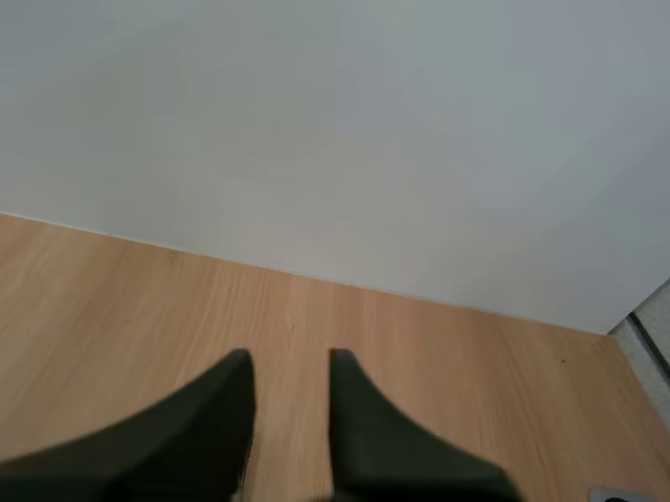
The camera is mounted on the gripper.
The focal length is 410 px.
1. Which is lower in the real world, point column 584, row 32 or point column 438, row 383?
Point column 438, row 383
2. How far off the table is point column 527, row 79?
Approximately 256 mm
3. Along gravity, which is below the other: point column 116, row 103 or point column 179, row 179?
Point column 179, row 179
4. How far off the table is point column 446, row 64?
Approximately 251 mm
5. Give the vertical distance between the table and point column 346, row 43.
Approximately 246 mm
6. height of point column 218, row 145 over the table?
Approximately 138 mm
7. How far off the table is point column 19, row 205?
Approximately 15 mm
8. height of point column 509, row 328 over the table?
Approximately 0 mm
